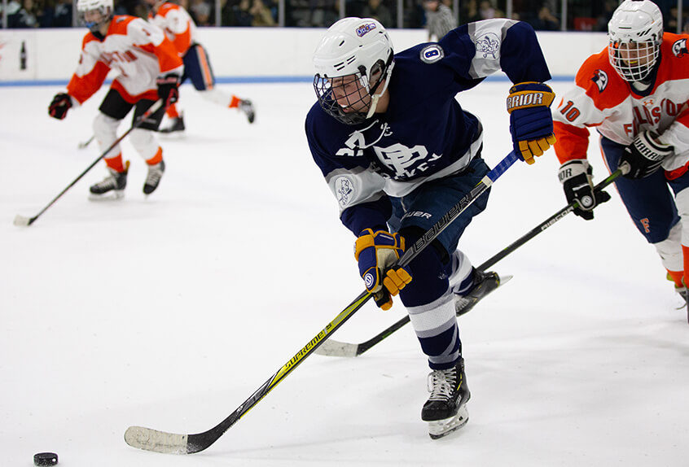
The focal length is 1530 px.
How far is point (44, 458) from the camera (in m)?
3.39
